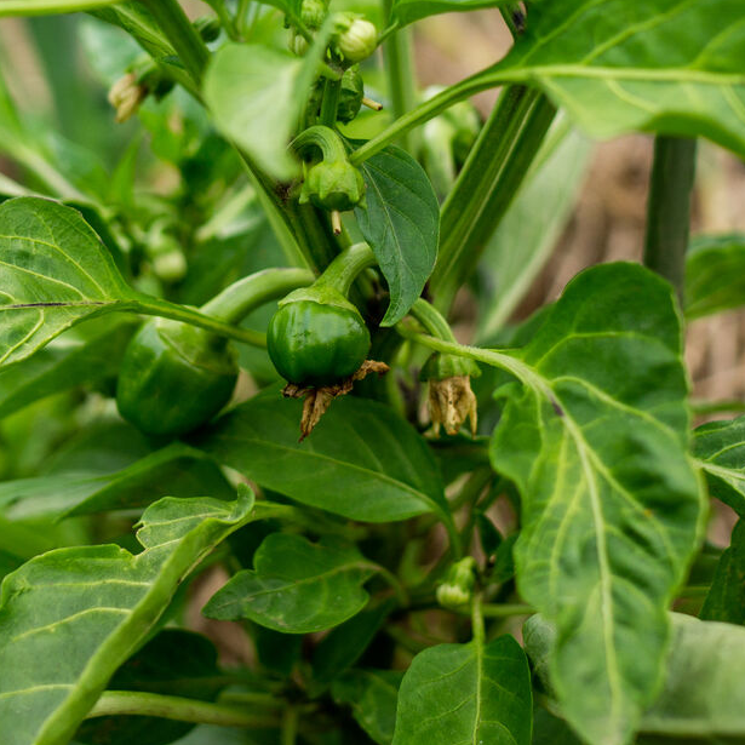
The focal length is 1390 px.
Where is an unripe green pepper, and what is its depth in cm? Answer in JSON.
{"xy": [192, 361], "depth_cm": 36.0}
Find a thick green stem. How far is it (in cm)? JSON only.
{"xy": [488, 187], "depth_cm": 36.4}
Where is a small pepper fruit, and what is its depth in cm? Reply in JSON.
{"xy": [321, 326], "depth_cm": 31.8}
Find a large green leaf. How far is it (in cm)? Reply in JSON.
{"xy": [740, 72], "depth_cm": 27.4}
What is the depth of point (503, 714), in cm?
31.6
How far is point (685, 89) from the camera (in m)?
0.28
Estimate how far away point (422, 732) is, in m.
0.31
